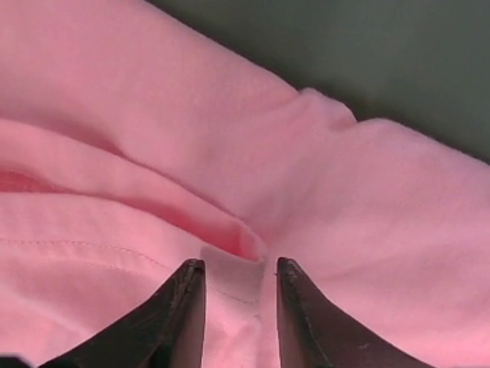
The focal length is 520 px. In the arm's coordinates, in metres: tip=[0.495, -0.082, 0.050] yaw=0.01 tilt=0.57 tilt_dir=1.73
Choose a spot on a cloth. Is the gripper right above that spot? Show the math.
Cloth: at (28, 141)
Spot straight below the gripper: (242, 259)
Offset right in the image ≈ -0.065 m
Offset up in the image ≈ 0.036 m
Image right, in the arm's axes = (cos(yaw), sin(yaw)) = (cos(0.01), sin(0.01)) = (1.000, 0.010)
Image up, in the arm's axes = (-sin(yaw), cos(yaw)) = (-0.010, 1.000)
Move = offset right × image right + offset up × image up = -0.065 × (1.000, 0.010) + 0.036 × (-0.010, 1.000) = (-0.065, 0.035) m
Target = tip + move = (0.495, -0.082) + (-0.065, 0.035) = (0.430, -0.047) m
Length of the move = √((-0.065)² + 0.035²) = 0.074 m
Lined up (within 0.02 m)? 0.074 ≥ 0.02, so no
